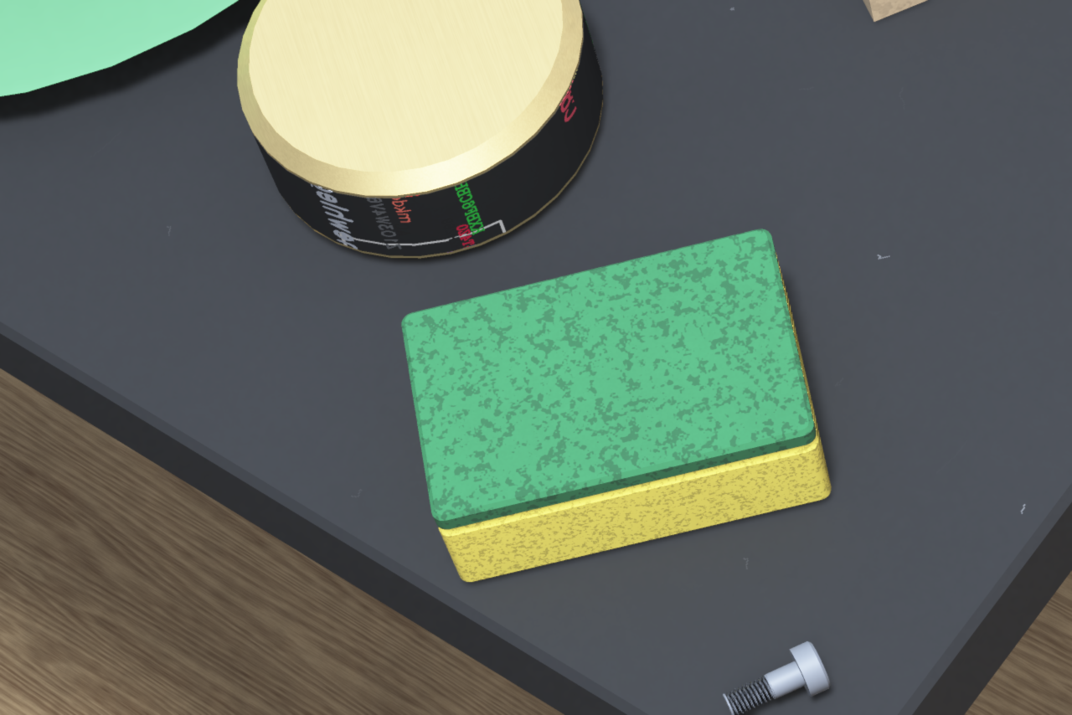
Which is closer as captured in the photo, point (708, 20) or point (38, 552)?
point (708, 20)

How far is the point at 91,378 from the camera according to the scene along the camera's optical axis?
0.961 metres

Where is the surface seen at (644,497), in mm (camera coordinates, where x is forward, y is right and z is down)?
(888, 24, 31)

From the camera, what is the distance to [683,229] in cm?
94.9

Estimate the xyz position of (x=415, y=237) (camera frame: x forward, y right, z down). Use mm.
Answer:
(947, -29, -29)

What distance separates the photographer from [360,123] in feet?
3.087

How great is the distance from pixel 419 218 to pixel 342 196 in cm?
1.9

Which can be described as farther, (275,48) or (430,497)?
(275,48)

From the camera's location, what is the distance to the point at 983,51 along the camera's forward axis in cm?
95.9

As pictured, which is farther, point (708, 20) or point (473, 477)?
point (708, 20)

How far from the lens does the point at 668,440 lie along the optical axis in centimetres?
88.2

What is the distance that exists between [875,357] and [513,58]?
0.112 meters

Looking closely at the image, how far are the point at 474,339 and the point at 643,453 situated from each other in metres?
0.052

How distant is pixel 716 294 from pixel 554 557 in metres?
0.070

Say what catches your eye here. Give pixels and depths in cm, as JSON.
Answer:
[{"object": "can", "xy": [420, 115], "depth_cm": 93.9}, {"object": "sponge", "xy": [613, 406], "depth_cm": 88.9}]

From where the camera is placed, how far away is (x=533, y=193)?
3.112 ft

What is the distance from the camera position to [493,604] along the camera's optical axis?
905 millimetres

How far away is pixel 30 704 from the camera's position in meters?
1.986
